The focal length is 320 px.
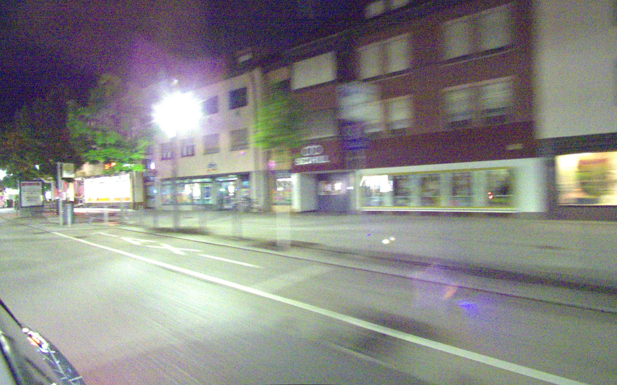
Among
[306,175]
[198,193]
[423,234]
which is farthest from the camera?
[198,193]

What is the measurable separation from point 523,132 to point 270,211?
14.2 metres

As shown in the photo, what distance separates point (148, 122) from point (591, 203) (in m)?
31.5

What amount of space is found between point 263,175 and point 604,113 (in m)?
16.4

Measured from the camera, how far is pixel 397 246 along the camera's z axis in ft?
27.3

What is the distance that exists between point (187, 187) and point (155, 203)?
11.5 ft

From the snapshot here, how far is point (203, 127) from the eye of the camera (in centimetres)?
2380

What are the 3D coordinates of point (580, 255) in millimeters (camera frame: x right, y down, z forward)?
(5910, 1327, 6846)

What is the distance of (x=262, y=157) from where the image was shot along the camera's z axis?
818 inches

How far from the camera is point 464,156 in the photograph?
13947 mm

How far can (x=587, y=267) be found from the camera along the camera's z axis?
18.9 feet

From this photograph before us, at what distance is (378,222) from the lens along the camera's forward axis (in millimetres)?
13697

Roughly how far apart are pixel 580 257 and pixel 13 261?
12.7 meters

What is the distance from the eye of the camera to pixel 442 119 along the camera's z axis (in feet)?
47.3

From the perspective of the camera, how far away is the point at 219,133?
74.7 ft

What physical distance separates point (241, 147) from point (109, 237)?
11701mm

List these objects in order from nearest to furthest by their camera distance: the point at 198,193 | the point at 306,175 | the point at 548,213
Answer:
the point at 548,213
the point at 306,175
the point at 198,193

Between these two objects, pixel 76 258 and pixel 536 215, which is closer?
pixel 76 258

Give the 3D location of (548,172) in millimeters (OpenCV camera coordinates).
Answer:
(9434, -709, 12358)

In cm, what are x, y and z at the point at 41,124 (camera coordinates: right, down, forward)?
(-1824, -455, 2233)

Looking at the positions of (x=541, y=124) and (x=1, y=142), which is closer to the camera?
(x=541, y=124)

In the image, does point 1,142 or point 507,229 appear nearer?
point 507,229

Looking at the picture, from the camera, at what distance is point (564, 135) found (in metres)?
12.1
